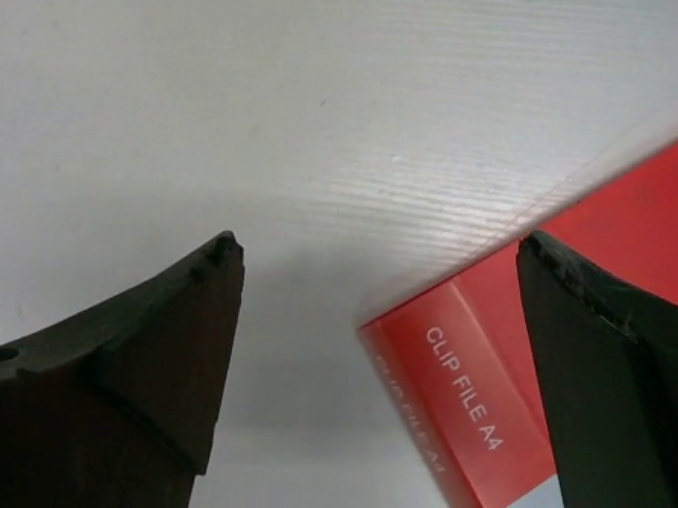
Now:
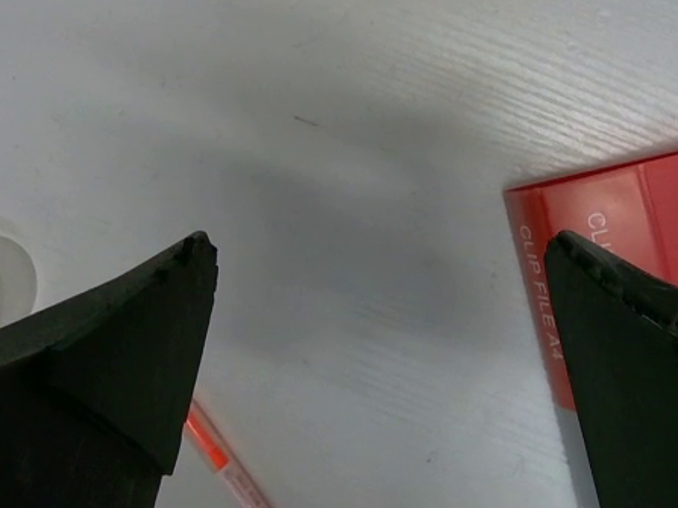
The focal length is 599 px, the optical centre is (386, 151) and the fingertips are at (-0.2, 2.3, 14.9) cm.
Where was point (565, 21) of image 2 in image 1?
[368, 171]
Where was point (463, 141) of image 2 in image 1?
[312, 294]
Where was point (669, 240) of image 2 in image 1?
[501, 335]
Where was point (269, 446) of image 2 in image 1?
out of view
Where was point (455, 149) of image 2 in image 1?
[305, 304]
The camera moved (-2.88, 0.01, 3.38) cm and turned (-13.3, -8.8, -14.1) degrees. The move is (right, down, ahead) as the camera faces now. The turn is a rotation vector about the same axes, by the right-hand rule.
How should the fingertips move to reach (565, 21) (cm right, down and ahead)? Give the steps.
In image 1: (368, 171)
Lens distortion: small
Without the rotation = (368, 171) rotated by (13.3, 8.8, 14.1) degrees = (473, 38)
Shift in x = 473 − 565 = -92 px
Pixels from centre = 473 − 386 = 87 px
Depth = (focal length × move right − pixels from centre × move ahead) / shift = (599 × (-2.88) − 87 × 3.38) / (-92) = (-1725.12 − 294.06) / (-92) = -2019.18 / (-92) = 21.9 cm
Right of the camera = (x − centre x) × depth / focal length = (565 − 386) × 21.9 / 599 = 6.5 cm
Down from the camera = (y − centre y) × depth / focal length = (21 − 151) × 21.9 / 599 = -4.8 cm
From the fingertips = (right, down, depth) − fingertips = (6.5, -4.8, 21.9) − (-0.2, 2.3, 14.9) = (6.7, -7.1, 7.0) cm
Between the fingers? no
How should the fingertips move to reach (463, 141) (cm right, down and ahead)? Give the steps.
In image 1: (312, 294)
Lens distortion: small
Without the rotation = (312, 294) rotated by (13.3, 8.8, 14.1) degrees = (390, 142)
Shift in x = 390 − 463 = -73 px
Pixels from centre = 390 − 386 = 4 px
Depth = (focal length × move right − pixels from centre × move ahead) / shift = (599 × (-2.88) − 4 × 3.38) / (-73) = (-1725.12 − 13.52) / (-73) = -1738.64 / (-73) = 23.8 cm
Right of the camera = (x − centre x) × depth / focal length = (463 − 386) × 23.8 / 599 = 3.1 cm
Down from the camera = (y − centre y) × depth / focal length = (141 − 151) × 23.8 / 599 = -0.4 cm
From the fingertips = (right, down, depth) − fingertips = (3.1, -0.4, 23.8) − (-0.2, 2.3, 14.9) = (3.3, -2.7, 8.9) cm
Between the fingers? no
